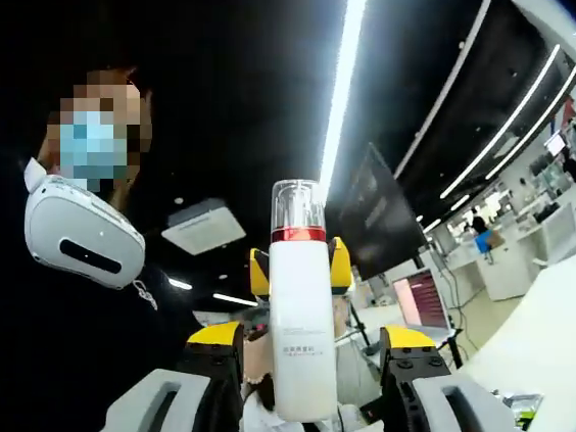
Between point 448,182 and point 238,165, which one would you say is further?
point 448,182

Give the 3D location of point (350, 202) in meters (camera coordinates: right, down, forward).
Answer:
(0.270, -0.059, 0.900)

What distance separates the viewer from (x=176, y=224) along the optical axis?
2.454m

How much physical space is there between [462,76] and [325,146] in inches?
91.66

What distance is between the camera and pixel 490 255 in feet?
5.814

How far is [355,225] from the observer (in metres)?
0.904

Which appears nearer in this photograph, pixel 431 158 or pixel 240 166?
pixel 240 166

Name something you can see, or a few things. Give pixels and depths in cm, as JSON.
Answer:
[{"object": "bottle", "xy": [299, 331], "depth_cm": 10.5}]

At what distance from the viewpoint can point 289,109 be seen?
2.057 metres

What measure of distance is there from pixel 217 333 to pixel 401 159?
3.931 meters

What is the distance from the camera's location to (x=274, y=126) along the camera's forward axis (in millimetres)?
2187

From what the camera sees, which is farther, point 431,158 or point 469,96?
point 431,158

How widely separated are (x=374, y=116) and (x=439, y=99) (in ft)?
3.341

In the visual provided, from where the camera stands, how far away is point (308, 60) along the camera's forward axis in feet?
5.277

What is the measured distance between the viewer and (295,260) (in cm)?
12.6

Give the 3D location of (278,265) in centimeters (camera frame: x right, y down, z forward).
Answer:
(-0.6, 2.9, 12.6)

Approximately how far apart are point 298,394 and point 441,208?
21.362 feet

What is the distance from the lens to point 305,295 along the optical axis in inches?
4.55
